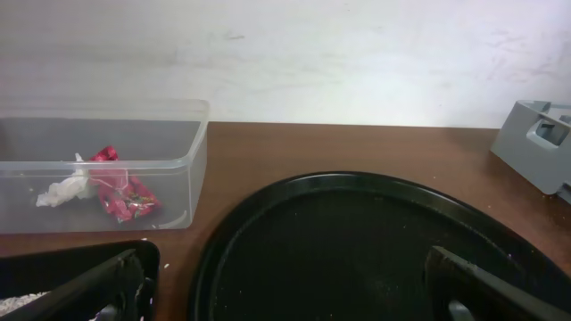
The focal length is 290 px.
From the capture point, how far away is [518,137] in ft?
1.671

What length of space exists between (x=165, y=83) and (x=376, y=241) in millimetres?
486

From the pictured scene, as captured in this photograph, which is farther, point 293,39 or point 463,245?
point 293,39

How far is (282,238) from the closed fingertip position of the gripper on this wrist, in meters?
0.245

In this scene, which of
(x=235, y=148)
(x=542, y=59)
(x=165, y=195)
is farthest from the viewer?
(x=542, y=59)

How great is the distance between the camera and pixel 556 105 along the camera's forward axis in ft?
1.779

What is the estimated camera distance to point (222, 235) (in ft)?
1.031

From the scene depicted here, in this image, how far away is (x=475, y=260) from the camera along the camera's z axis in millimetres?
321

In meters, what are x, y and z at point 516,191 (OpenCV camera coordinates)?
(0.364, 0.047, 0.455)

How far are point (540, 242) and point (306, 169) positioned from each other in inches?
12.56

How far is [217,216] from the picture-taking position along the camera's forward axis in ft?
1.194

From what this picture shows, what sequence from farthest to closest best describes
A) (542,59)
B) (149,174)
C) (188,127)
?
(542,59), (188,127), (149,174)

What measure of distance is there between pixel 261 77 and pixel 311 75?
3.98 inches

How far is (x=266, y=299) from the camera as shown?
268mm

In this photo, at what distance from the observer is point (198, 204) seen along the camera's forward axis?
1.257 feet

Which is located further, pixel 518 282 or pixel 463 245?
pixel 463 245

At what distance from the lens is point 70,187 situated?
279 millimetres

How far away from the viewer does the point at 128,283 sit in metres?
0.087

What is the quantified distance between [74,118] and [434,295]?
0.505 m

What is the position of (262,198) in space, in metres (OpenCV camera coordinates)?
(-0.031, 0.047, 0.372)

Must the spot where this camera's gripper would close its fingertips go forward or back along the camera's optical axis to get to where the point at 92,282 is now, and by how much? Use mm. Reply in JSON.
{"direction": "back", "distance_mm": 24}

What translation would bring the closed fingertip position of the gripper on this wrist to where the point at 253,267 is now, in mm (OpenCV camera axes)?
(-33, 75, 201)

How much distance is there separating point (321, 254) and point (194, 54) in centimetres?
44.1

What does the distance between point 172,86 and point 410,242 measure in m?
0.506

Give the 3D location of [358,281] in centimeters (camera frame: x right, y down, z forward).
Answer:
(7.2, 12.1, 29.1)

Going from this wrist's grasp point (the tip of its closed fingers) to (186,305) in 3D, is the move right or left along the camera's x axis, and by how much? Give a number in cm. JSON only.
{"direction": "left", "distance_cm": 9.0}

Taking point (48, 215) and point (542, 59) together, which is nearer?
point (48, 215)
